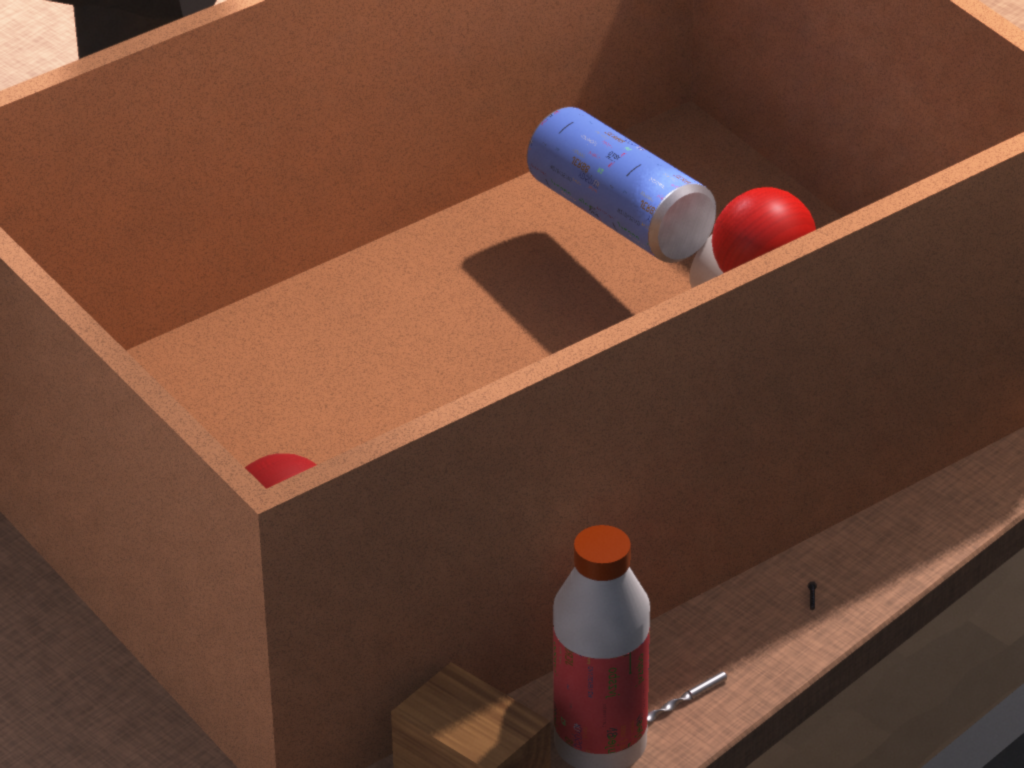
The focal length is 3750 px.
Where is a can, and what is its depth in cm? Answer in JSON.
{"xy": [621, 184], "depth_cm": 231.8}
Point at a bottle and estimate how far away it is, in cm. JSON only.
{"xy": [601, 655], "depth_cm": 201.4}
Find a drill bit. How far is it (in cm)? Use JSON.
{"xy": [689, 695], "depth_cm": 211.3}
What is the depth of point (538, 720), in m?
2.032
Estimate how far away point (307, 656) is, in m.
1.995
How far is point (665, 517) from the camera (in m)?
2.121
